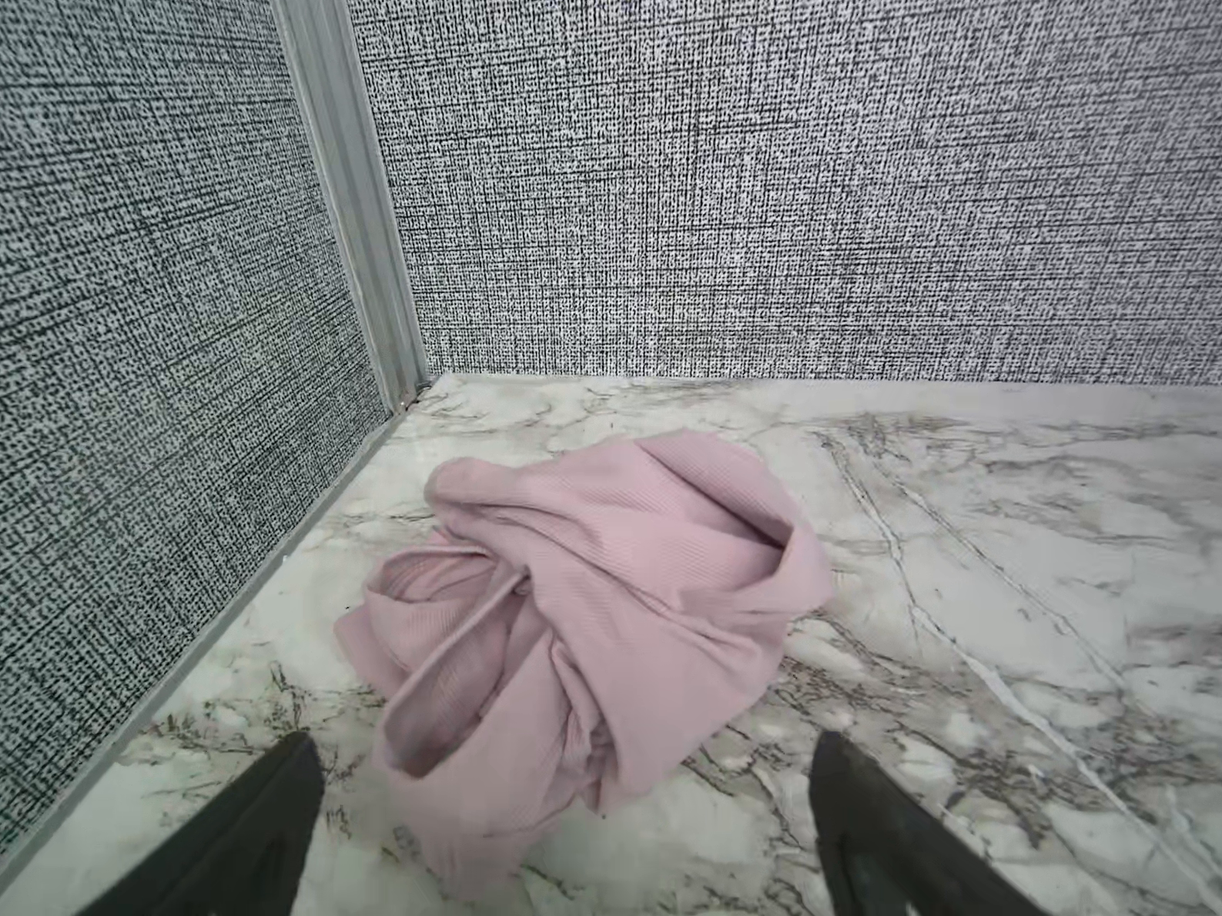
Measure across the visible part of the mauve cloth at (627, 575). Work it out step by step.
Actual size ≈ 17.6 cm
Opposite edges: (377, 729), (779, 483)
Apparent size = √((779 − 377)² + (729 − 483)²) = 471 px
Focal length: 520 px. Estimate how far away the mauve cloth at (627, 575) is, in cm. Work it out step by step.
Distance from the camera = focal length × actual size ÷ apparent size = 520 × 17.6 ÷ 471 = 19.4 cm
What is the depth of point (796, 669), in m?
0.231
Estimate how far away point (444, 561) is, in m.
0.271
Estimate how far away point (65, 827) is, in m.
0.203
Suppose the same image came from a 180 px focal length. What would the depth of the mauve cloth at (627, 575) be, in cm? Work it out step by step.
Distance from the camera = focal length × actual size ÷ apparent size = 180 × 17.6 ÷ 471 = 6.7 cm
